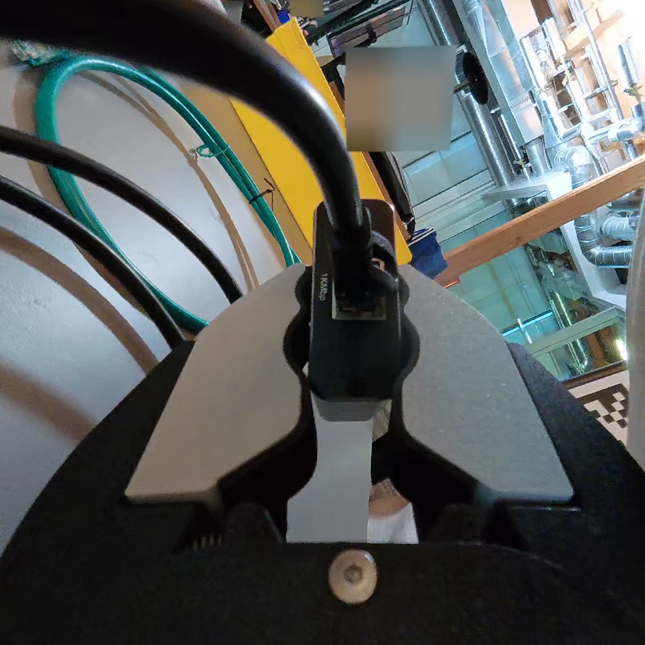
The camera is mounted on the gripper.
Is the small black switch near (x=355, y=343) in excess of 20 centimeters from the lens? no
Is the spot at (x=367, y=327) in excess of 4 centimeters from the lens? yes
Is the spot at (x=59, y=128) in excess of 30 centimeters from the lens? no
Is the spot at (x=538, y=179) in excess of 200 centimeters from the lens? yes
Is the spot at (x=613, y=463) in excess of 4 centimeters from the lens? yes
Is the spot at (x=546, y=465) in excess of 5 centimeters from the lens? yes
